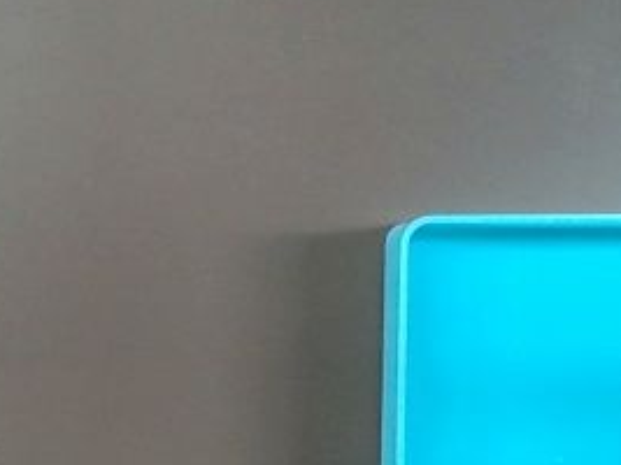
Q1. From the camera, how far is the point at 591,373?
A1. 567 millimeters

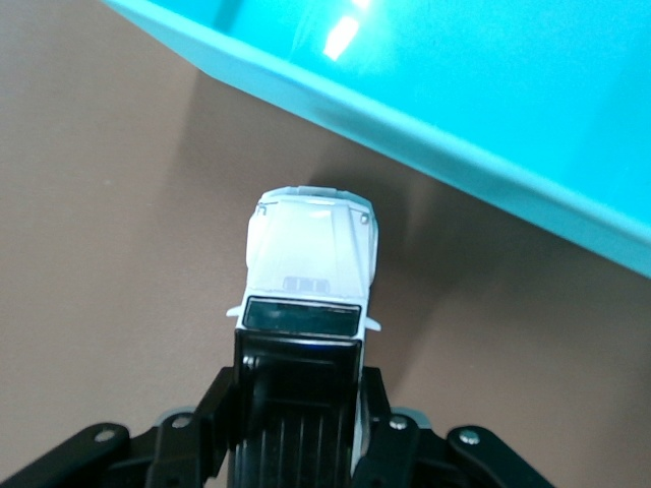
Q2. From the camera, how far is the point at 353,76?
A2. 194 millimeters

